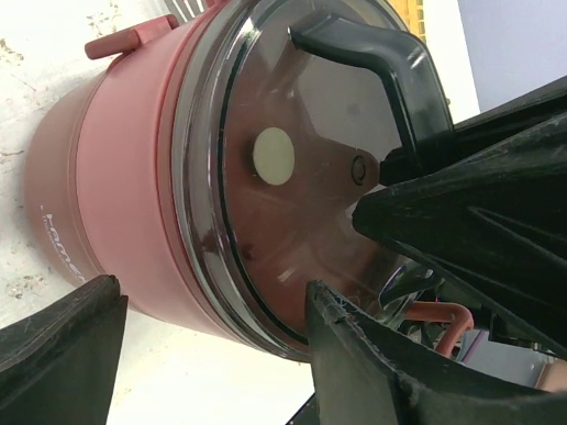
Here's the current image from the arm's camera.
After turning the printed photo 360 degrees, which side of the lid @ (284, 137) is the black handle @ (384, 51) on, right or left? -> right
If the gripper and the black handle @ (384, 51) were listed in the camera's left-to-right order, would the black handle @ (384, 51) come first? -> no
